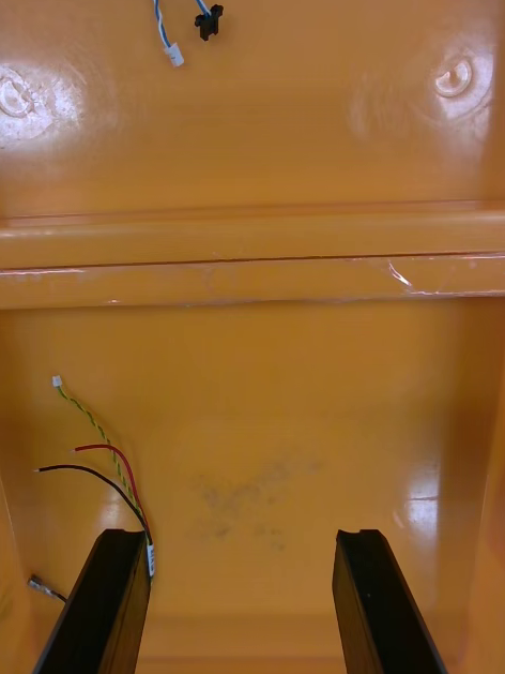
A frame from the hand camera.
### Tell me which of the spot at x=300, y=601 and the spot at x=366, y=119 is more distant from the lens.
I think the spot at x=300, y=601.

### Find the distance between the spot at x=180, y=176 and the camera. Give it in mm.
About 209 millimetres.

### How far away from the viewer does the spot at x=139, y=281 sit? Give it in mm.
Close to 160 millimetres.

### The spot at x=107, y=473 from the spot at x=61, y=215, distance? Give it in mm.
Around 153 millimetres, point to point.

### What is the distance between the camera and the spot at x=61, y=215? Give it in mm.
Approximately 215 millimetres.

